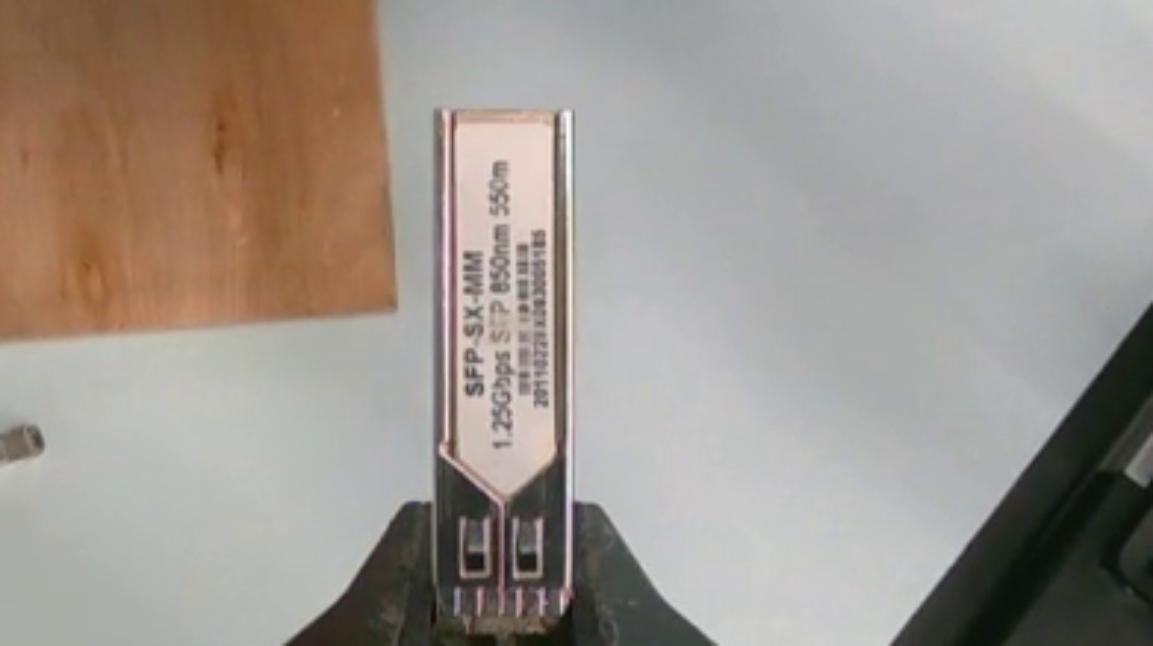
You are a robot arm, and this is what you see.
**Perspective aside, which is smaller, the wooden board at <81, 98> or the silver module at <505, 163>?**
the silver module

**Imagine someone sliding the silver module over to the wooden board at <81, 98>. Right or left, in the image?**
left

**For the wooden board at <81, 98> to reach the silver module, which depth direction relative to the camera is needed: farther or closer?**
closer

